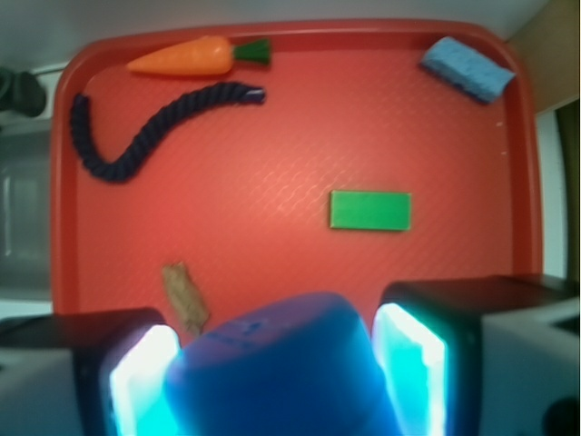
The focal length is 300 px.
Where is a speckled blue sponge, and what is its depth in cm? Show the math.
Location: (457, 63)
Endpoints: (457, 86), (477, 52)
Apparent size = √((477 - 457)² + (86 - 52)²) = 39 px
Physical size ≈ 3.0 cm
Distance from the camera = focal length · physical size / apparent size = 300 · 3.0 / 39 = 23.1 cm
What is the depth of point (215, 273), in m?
0.26
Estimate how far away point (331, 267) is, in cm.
24.8
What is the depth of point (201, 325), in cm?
24.9
